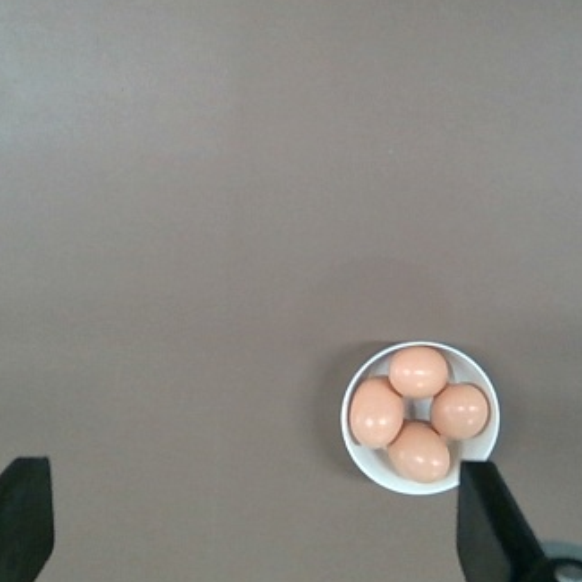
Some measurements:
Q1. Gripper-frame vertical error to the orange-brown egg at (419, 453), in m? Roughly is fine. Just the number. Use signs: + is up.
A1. -0.15

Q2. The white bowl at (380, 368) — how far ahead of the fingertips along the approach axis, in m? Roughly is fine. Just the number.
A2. 0.39

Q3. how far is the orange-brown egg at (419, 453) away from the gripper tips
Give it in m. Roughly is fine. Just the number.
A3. 0.37

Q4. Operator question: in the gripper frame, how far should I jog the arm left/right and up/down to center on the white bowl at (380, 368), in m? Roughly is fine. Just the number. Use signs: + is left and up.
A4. -0.07, -0.10

